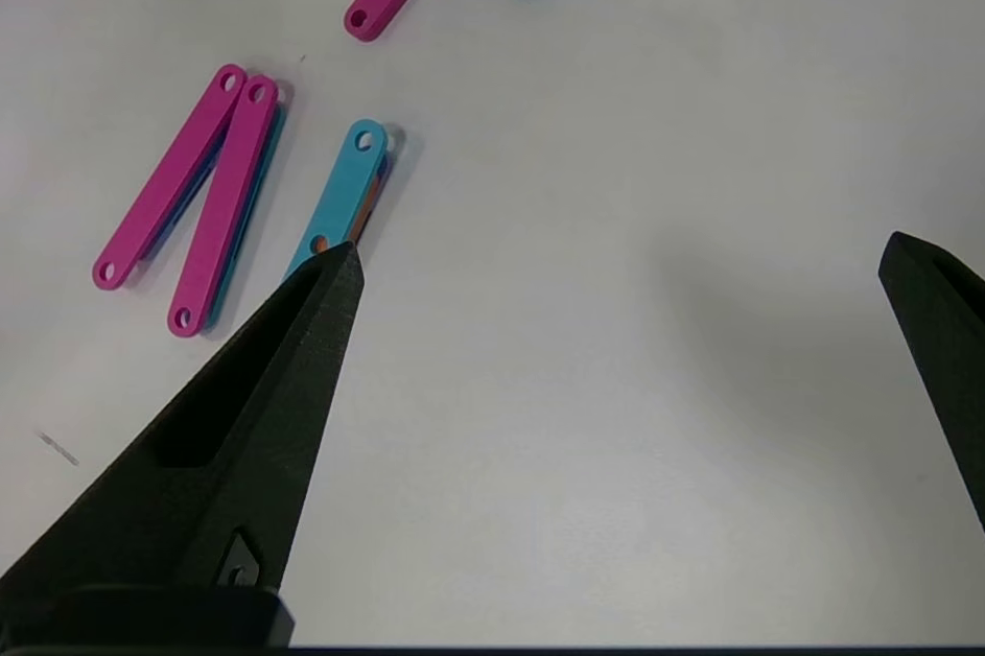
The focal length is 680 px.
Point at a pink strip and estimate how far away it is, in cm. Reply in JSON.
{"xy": [185, 156], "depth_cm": 33.1}
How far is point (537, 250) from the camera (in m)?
0.279
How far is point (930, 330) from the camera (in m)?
0.106
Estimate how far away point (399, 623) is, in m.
0.269
